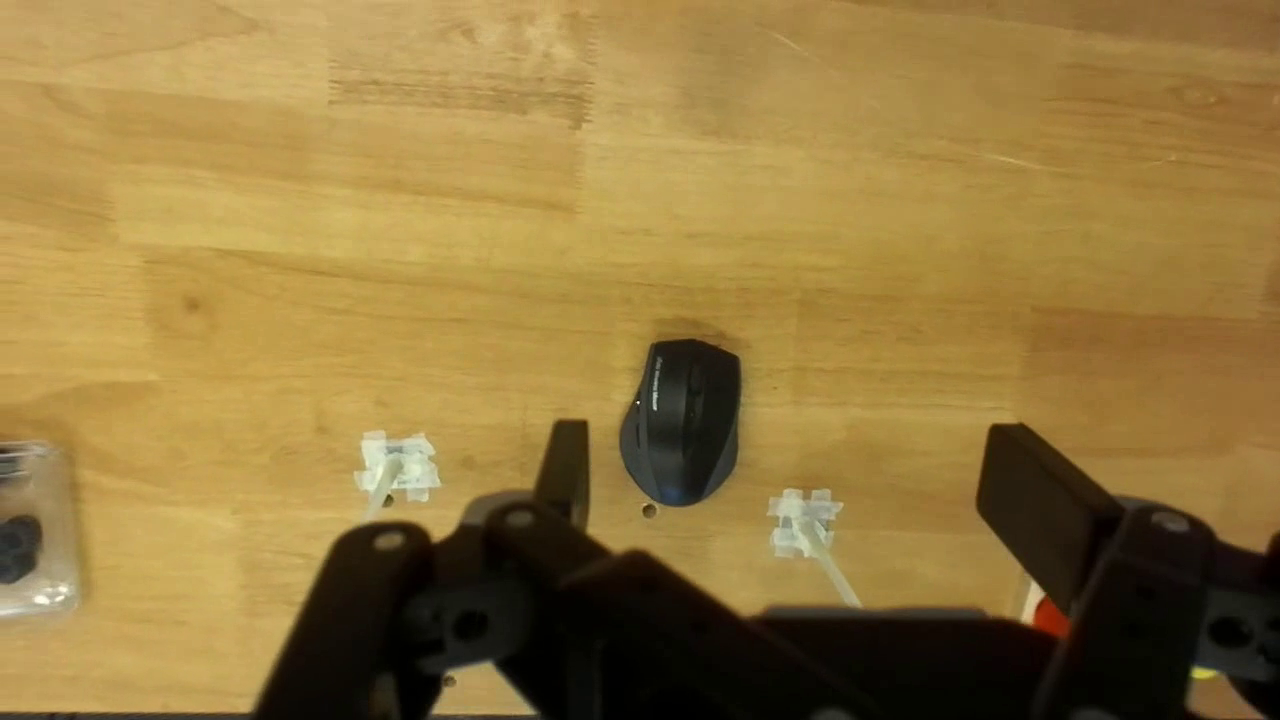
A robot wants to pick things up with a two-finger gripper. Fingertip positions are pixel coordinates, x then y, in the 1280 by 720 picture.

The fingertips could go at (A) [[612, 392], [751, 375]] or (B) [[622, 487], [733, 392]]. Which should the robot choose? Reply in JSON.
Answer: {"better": "A", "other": "finger_hits_object"}

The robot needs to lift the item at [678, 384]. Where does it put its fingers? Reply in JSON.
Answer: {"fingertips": [[602, 426], [751, 415]]}

